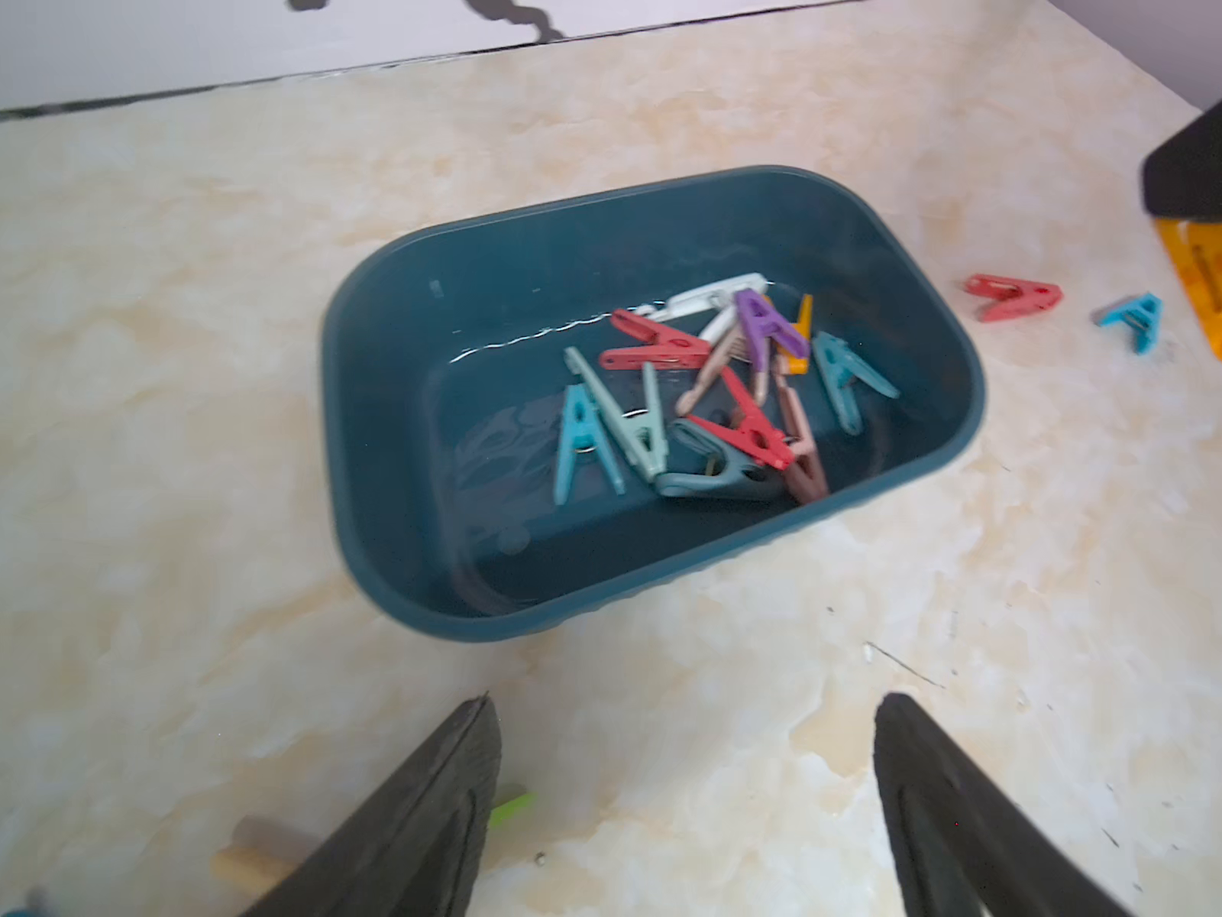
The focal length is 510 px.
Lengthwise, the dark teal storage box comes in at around 24.7 cm.
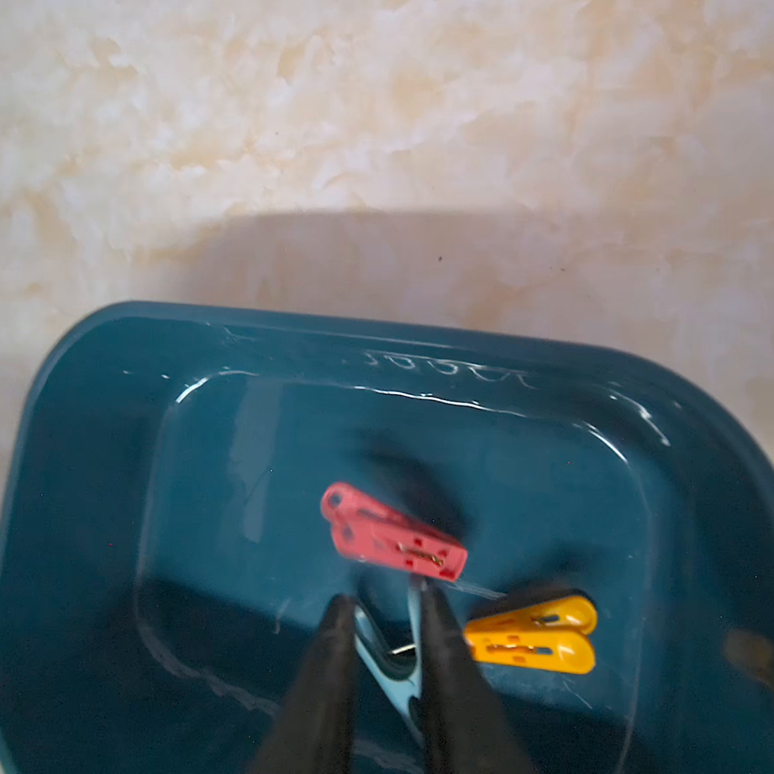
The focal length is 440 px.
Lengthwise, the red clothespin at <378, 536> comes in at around 6.0 cm.
